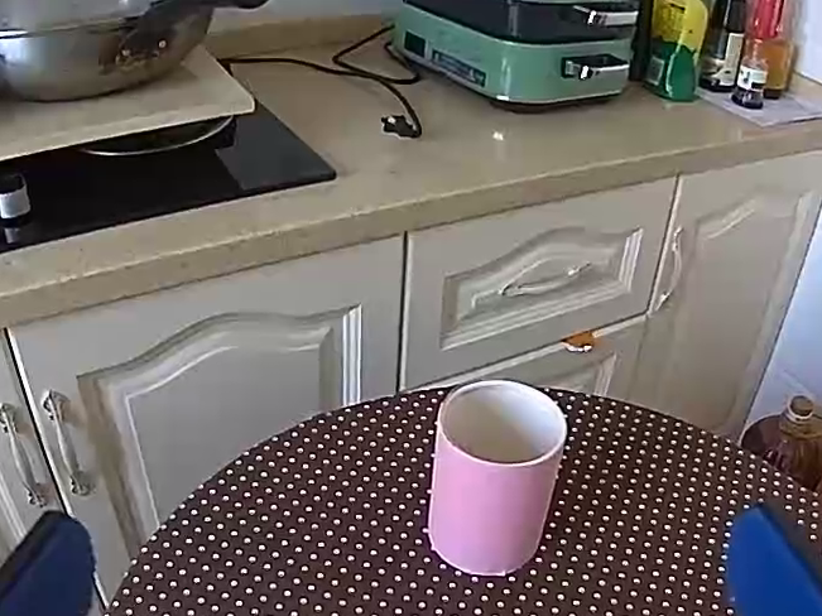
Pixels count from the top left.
Considering only the image's vertical axis, to reach the steel pot at column 39, row 39, which way does the pink cup at column 503, row 432 need to move?
[A] up
[B] down
Answer:
[A]
Which direction, right or left, would a robot push the steel pot at column 39, row 39 to get it to the pink cup at column 503, row 432?
[A] left
[B] right
Answer:
[B]
Quick check: is the pink cup at column 503, row 432 too wide for fingers that open to 5 cm?
[A] Yes
[B] No
Answer:
[A]
